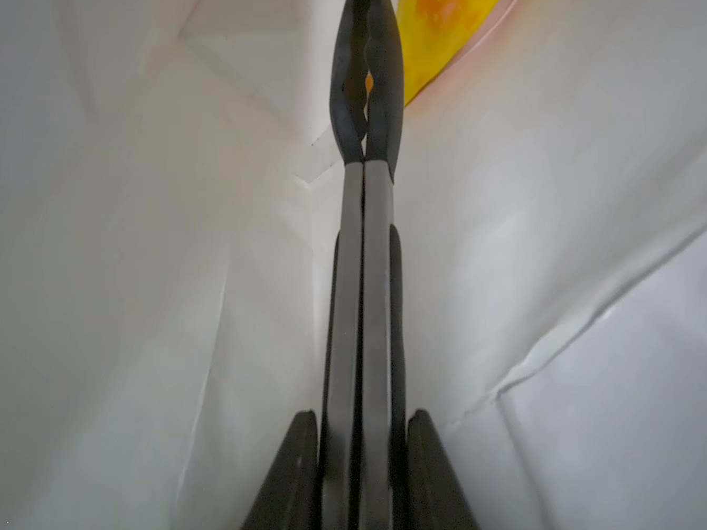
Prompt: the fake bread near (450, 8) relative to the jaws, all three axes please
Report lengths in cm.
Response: Move 5.3 centimetres right, 10.4 centimetres up and 17.2 centimetres forward.

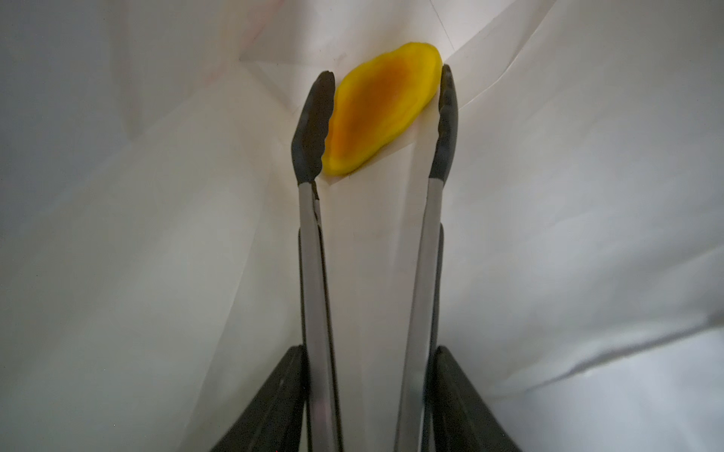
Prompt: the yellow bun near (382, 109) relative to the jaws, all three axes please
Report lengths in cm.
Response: Move 1.5 centimetres right, 6.8 centimetres up and 16.8 centimetres forward.

